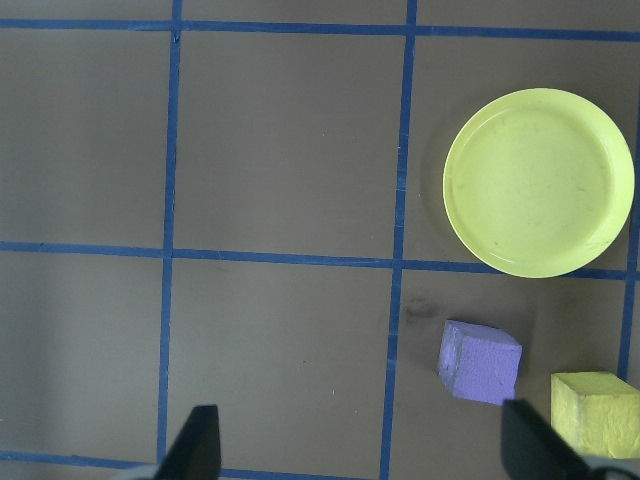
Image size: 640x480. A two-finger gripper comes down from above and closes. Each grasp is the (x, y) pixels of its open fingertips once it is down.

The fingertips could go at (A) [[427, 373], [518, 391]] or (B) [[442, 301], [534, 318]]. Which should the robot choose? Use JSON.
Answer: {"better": "A", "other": "misses"}

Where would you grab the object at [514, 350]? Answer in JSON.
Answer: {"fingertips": [[474, 315], [480, 403]]}

